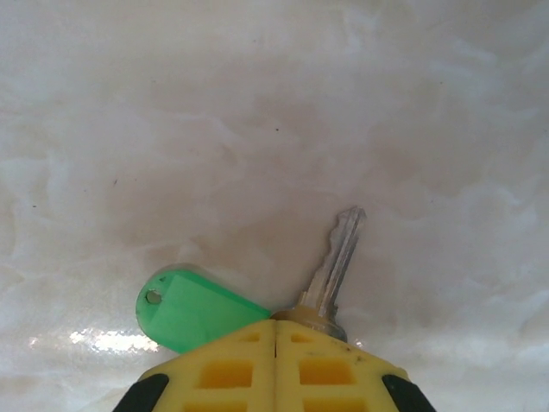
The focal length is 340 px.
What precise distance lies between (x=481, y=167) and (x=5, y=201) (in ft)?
0.427

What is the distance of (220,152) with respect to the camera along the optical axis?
0.296 feet

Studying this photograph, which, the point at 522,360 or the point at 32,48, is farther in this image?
the point at 522,360

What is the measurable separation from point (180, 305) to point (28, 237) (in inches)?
1.75

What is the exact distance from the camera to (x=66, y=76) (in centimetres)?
8.5

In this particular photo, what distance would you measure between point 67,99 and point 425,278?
0.110 metres

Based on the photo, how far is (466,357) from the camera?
0.345ft

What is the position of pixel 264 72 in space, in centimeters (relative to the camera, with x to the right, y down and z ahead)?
(-0.3, -3.5, 8.8)

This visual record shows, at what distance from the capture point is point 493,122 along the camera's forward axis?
9.4cm

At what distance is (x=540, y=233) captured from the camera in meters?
0.101

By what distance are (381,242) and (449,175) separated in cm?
2.7

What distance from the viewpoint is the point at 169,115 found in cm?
8.8

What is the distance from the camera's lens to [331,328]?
9.6 centimetres

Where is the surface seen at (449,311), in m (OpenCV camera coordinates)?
(0.053, 0.032, 0.102)

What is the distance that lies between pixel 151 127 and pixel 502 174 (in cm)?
9.9

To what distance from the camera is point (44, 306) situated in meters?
0.093

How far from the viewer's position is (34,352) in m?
0.095

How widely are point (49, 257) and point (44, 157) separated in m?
0.027

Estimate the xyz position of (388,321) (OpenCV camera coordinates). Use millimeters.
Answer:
(34, 35, 101)

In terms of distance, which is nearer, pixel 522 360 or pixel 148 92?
pixel 148 92
